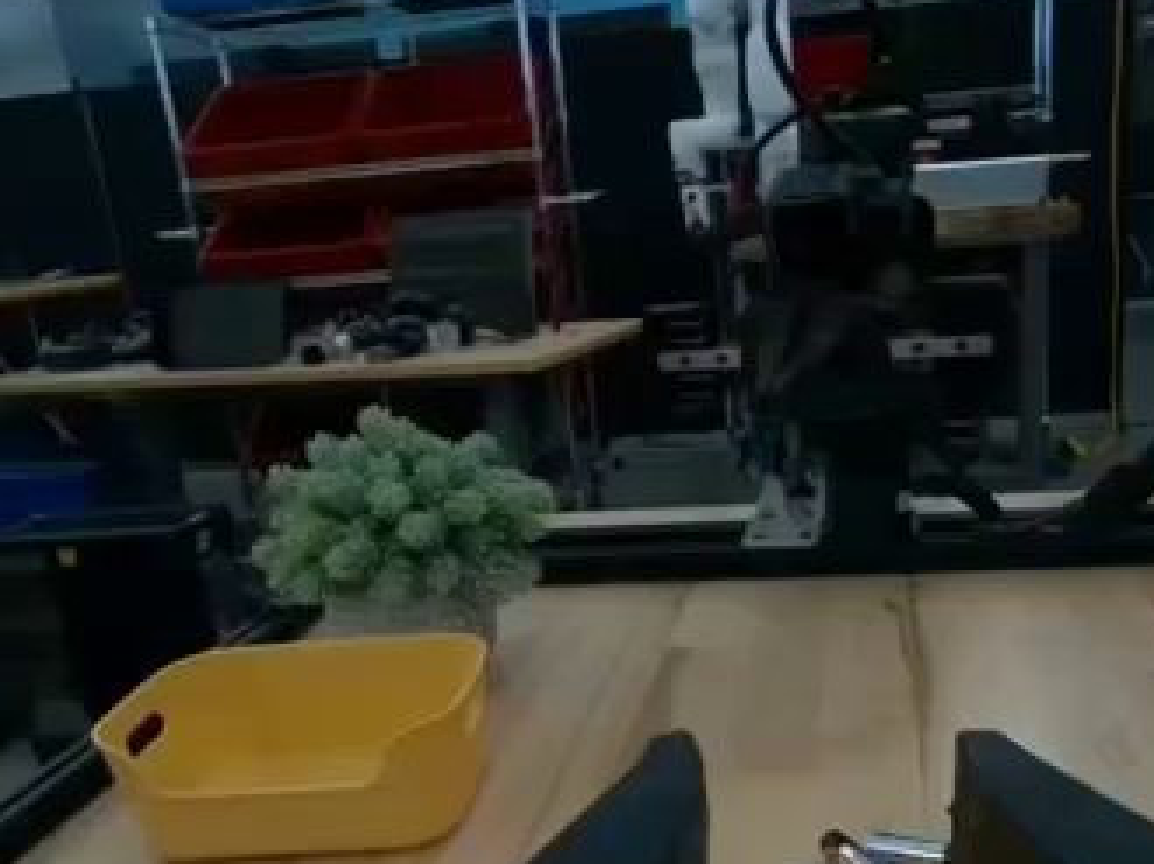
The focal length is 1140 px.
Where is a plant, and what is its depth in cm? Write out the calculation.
Location: (400, 519)
Endpoints: (267, 505), (550, 505)
Apparent size = 550 - 267 = 283 px
Real size ≈ 14.6 cm
Depth = focal length × real size / apparent size = 1140 × 14.6 / 283 = 58.8 cm
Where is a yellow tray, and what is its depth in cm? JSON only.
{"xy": [298, 746], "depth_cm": 54.7}
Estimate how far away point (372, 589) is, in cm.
56.9
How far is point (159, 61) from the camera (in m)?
3.576
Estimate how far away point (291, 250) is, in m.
3.390
